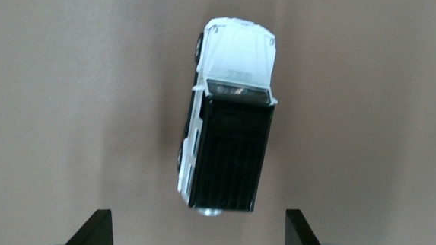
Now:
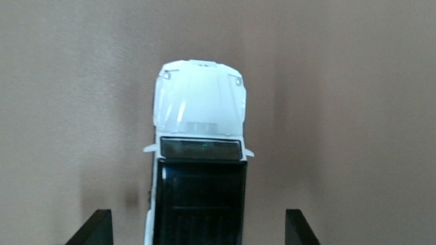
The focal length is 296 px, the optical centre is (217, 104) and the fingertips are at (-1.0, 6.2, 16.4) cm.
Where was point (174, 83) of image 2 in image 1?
[221, 36]
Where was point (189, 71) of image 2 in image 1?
[233, 28]
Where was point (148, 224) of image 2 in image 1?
[185, 149]
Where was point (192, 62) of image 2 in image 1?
[235, 20]
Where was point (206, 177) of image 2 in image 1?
[241, 114]
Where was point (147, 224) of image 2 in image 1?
[184, 149]
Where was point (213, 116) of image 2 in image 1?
[249, 68]
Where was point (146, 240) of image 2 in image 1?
[183, 161]
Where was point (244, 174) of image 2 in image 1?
[271, 116]
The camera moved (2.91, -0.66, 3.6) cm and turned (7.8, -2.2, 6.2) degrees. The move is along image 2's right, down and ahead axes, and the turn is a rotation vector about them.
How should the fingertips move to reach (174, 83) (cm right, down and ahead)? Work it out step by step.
In image 1: (221, 36)
Lens distortion: small
Without the rotation = (221, 36) rotated by (-7.8, 2.2, -6.2) degrees = (227, 77)
Disparity in x = 227 - 174 = 53 px
Pixels from centre = 227 - 217 = 10 px
Depth = (focal length * move right - pixels from centre * move ahead) / disparity = (296 * 2.91 - 10 * 3.6) / 53 = (861.36 - 36) / 53 = 825.36 / 53 = 15.6 cm
Right of the camera = (x - centre x) * depth / focal length = (174 - 217) * 15.6 / 296 = -2.3 cm
Down from the camera = (y - centre y) * depth / focal length = (83 - 104) * 15.6 / 296 = -1.1 cm
From the fingertips = (right, down, depth) - fingertips = (-2.3, -1.1, 15.6) - (-1.0, 6.2, 16.4) = (-1.3, -7.3, -0.8) cm
Between the fingers? no
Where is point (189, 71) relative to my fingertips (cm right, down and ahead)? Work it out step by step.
In image 1: (233, 28)
Lens distortion: small
Without the rotation = (233, 28) rotated by (-7.8, 2.2, -6.2) degrees = (238, 68)
Disparity in x = 238 - 189 = 49 px
Pixels from centre = 238 - 217 = 21 px
Depth = (focal length * move right - pixels from centre * move ahead) / disparity = (296 * 2.91 - 21 * 3.6) / 49 = (861.36 - 75.6) / 49 = 785.76 / 49 = 16.0 cm
Right of the camera = (x - centre x) * depth / focal length = (189 - 217) * 16.0 / 296 = -1.5 cm
Down from the camera = (y - centre y) * depth / focal length = (71 - 104) * 16.0 / 296 = -1.8 cm
From the fingertips = (right, down, depth) - fingertips = (-1.5, -1.8, 16.0) - (-1.0, 6.2, 16.4) = (-0.5, -8.0, -0.4) cm
Between the fingers? no
